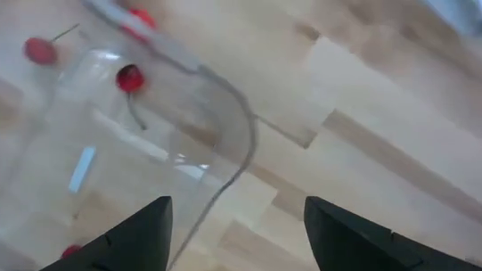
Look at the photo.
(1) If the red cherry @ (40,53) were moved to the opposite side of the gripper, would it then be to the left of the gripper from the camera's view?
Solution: no
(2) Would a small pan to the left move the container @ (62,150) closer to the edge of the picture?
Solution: no
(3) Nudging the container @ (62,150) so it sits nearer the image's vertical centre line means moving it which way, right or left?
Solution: right
